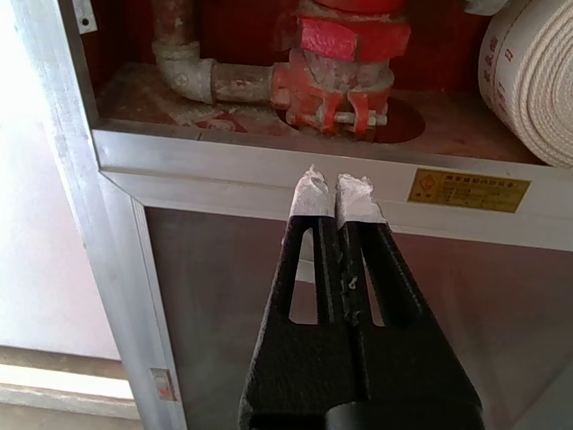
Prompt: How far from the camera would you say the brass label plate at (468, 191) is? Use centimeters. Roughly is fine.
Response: 37 cm

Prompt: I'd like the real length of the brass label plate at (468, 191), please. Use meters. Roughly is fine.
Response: 0.09 m

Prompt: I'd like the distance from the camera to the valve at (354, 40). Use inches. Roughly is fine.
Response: 13 in

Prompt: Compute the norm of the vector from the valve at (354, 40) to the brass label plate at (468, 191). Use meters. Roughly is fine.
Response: 0.15 m

